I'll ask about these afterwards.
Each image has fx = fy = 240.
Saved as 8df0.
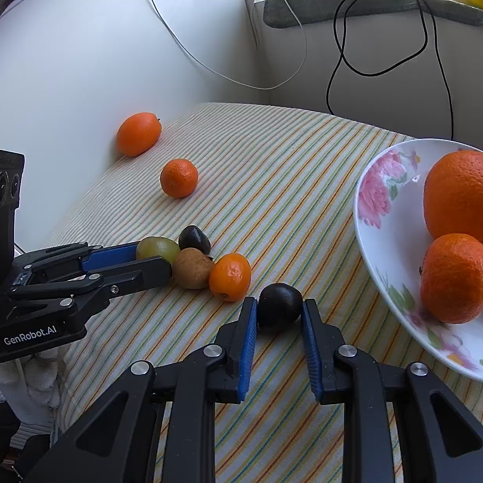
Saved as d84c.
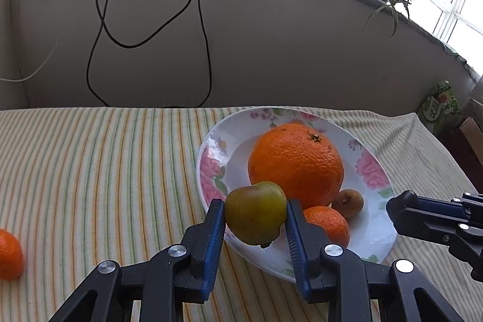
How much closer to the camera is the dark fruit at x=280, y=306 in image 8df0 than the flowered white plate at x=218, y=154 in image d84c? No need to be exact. 8 cm
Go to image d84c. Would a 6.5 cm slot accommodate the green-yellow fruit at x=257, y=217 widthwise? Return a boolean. True
